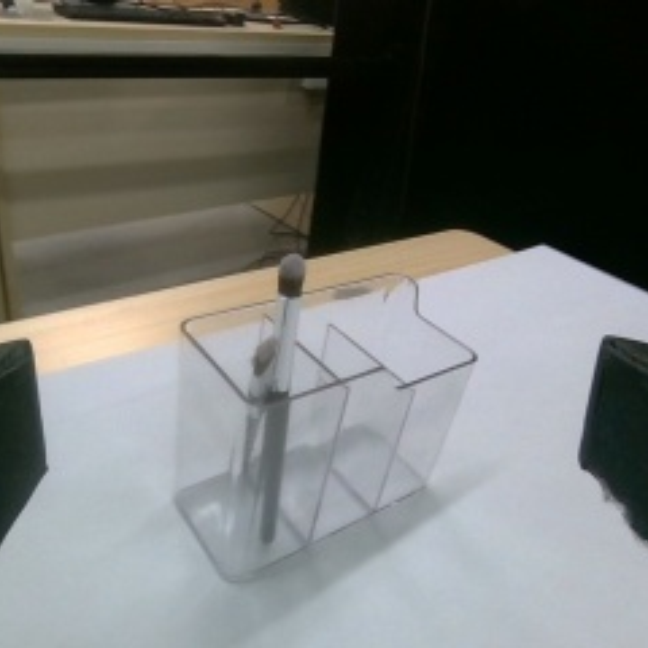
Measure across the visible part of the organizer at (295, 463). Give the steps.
Physical span ≈ 14.3 cm
Edges: (177, 470), (444, 333)
Span in the image = sqrt((444 - 177)^2 + (470 - 333)^2) = 300 px
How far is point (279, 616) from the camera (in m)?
0.241
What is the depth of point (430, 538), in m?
0.285
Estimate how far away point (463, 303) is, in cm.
50.1
